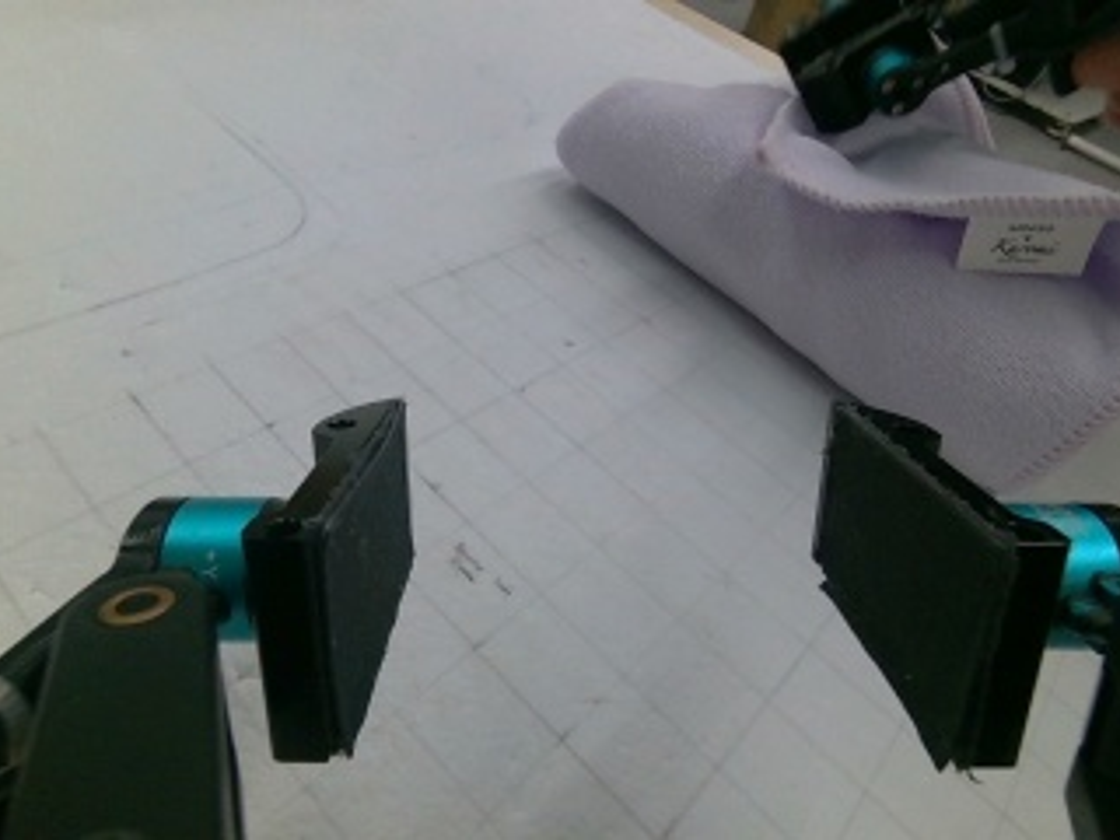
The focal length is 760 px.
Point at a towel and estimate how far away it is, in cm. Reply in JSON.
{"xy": [1002, 348], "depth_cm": 19.2}
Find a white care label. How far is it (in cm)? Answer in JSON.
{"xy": [1020, 246], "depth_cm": 18.8}
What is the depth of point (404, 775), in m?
0.131
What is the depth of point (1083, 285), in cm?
19.0
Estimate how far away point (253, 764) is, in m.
0.126
